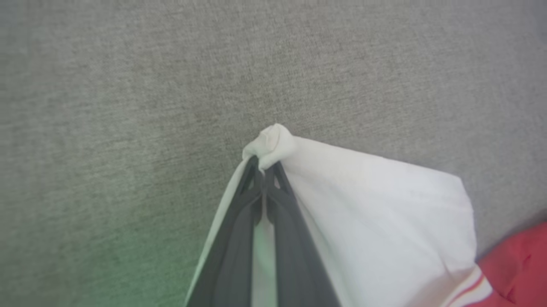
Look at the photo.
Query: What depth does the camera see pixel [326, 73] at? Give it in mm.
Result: 105 mm
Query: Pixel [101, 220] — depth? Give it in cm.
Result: 8.2 cm
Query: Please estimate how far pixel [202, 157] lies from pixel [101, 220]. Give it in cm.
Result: 4.8 cm
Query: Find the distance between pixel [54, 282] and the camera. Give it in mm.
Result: 78 mm
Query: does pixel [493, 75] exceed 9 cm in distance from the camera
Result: yes
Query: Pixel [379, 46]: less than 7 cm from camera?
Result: no
